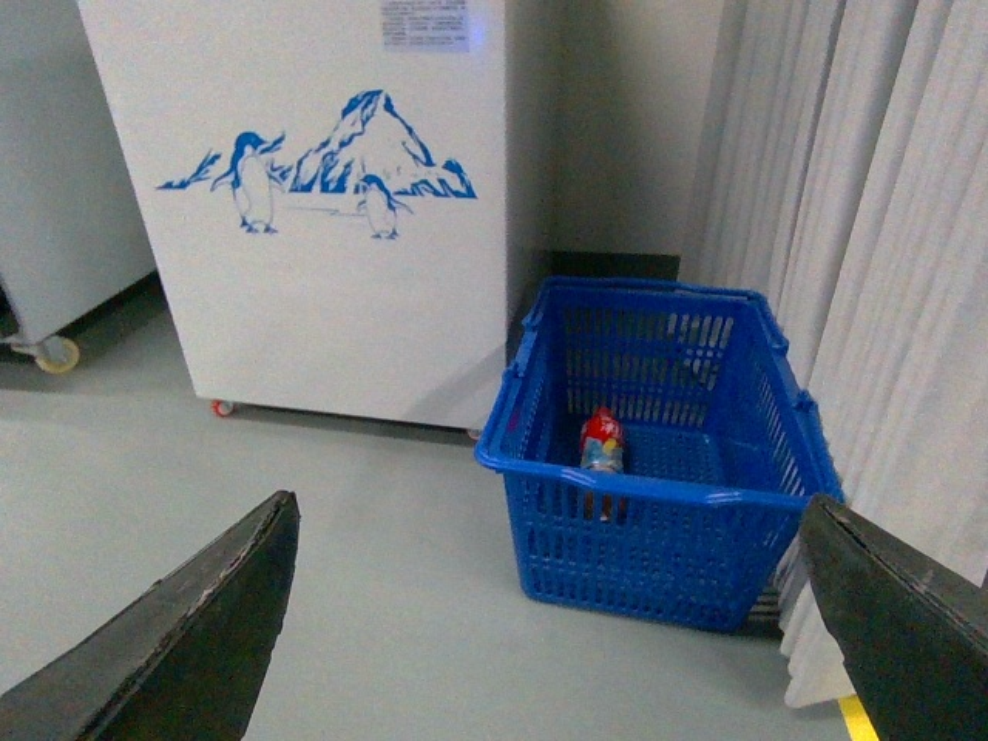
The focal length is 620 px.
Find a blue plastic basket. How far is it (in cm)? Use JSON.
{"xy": [649, 531], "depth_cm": 62.5}
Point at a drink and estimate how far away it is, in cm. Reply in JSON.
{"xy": [601, 440], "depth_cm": 86.9}
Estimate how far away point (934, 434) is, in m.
0.44
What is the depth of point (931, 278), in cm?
44.2
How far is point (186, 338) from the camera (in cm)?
93.8
